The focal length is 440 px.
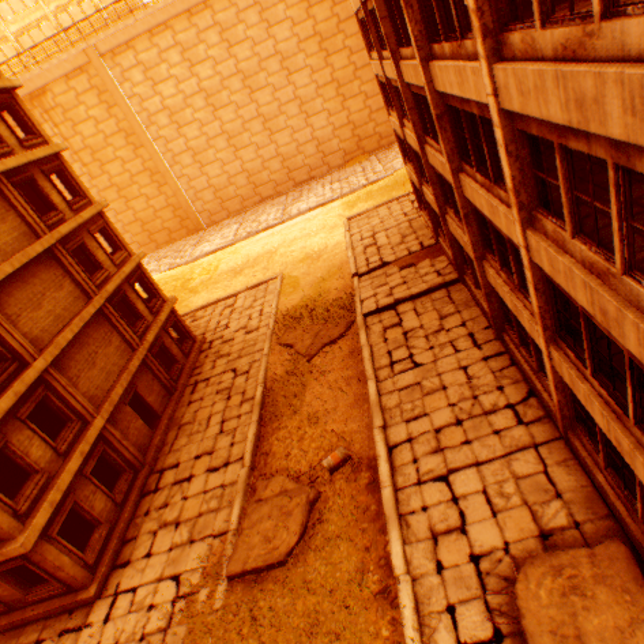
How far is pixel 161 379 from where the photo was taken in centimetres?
2296

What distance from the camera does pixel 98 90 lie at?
4309 centimetres

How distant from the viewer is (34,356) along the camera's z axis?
16412 millimetres

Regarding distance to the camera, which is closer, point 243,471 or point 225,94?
point 243,471

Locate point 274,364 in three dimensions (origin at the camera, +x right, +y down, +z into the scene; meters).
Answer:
(-2.32, 2.14, 22.31)

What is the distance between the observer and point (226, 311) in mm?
30827

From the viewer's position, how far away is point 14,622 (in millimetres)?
15543

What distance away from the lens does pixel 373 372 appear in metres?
17.1

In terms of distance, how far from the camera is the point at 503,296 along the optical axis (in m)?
12.7

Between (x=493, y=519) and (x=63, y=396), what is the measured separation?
15503 mm

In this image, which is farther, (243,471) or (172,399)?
(172,399)

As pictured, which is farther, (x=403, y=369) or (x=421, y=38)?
(x=403, y=369)

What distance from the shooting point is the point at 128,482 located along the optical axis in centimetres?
1831

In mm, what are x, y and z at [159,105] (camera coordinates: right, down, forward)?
(-15383, -20836, 43635)

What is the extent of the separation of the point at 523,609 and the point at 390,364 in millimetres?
9920

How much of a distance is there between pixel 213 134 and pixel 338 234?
21.2 metres

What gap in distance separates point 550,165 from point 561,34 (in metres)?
6.34

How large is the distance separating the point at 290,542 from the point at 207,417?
383 inches

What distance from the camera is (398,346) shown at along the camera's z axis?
18001mm

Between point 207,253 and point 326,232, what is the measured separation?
500 inches

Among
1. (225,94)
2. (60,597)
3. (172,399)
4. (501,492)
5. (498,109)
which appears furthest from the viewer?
(225,94)

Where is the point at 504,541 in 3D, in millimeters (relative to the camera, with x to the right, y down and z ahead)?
(4370, 5224, 9996)

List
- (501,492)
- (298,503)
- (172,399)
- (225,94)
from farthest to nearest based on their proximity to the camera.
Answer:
(225,94)
(172,399)
(298,503)
(501,492)
